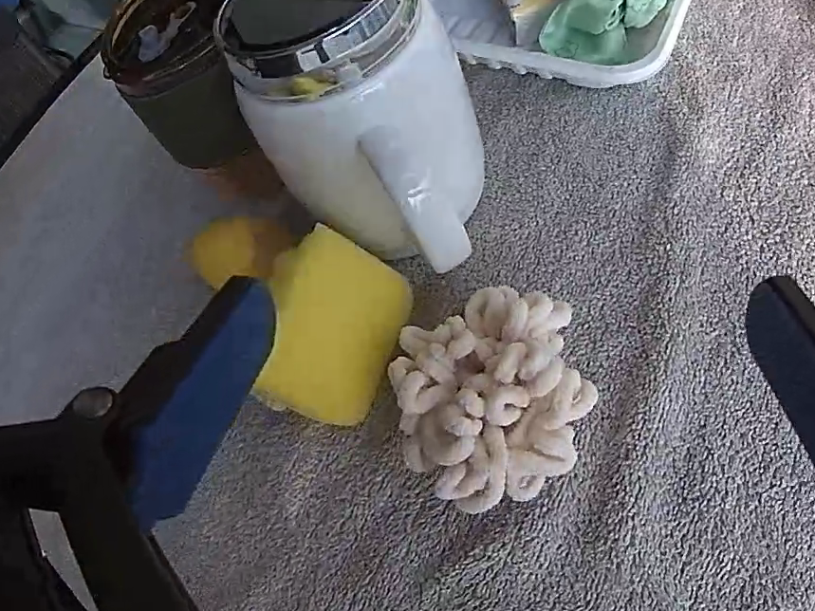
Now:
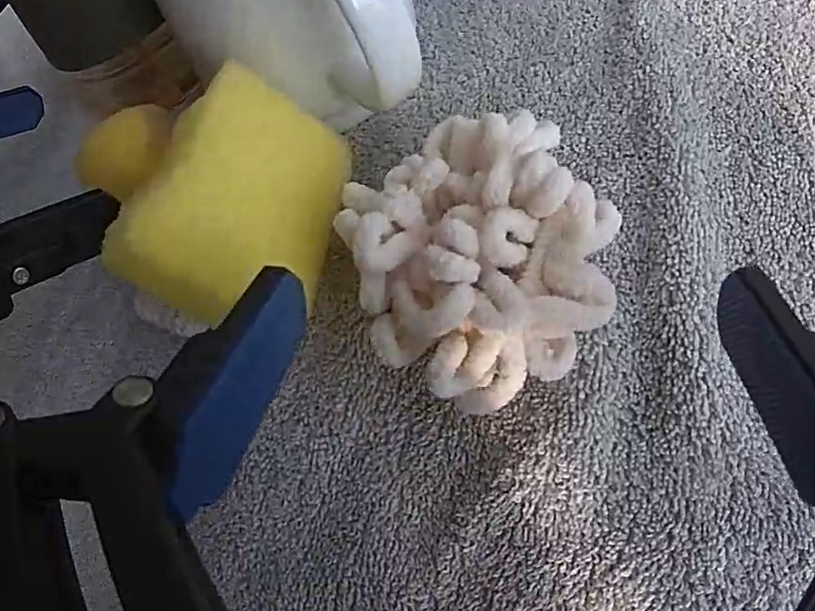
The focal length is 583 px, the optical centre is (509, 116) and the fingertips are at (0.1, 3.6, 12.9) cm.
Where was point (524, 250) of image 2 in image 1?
[518, 414]
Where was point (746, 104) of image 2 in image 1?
[744, 292]
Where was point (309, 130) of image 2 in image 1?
[379, 280]
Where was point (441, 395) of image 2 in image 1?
[442, 498]
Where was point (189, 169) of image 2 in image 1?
[287, 314]
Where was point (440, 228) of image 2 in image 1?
[460, 393]
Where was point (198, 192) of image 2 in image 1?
[294, 332]
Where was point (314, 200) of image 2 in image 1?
[379, 338]
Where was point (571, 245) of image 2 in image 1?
[550, 420]
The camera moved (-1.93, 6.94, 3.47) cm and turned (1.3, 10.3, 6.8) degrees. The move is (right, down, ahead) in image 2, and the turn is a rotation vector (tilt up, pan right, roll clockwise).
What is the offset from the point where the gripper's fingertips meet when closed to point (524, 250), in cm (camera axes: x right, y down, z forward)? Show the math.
Same point in image 1: (518, 414)
Lens distortion: too large to triangulate
Depth ≈ 12.8 cm
Right of the camera = (x - centre x) * depth / focal length = (524 - 509) * 12.8 / 583 = 0.3 cm
Down from the camera = (y - centre y) * depth / focal length = (250 - 116) * 12.8 / 583 = 2.9 cm
Offset = (right, down, depth) - fingertips = (0.3, 2.9, 12.8) - (0.1, 3.6, 12.9) = (0.2, -0.7, -0.1) cm
Between the fingers? yes
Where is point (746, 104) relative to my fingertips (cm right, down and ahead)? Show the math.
Same point in image 1: (744, 292)
Lens distortion: too large to triangulate
Depth ≈ 19.0 cm
Right of the camera ≈ 8.2 cm
Down from the camera ≈ -0.4 cm
Offset = (right, down, depth) - fingertips = (8.2, -0.4, 19.0) - (0.1, 3.6, 12.9) = (8.1, -4.0, 6.1) cm
Between the fingers? no
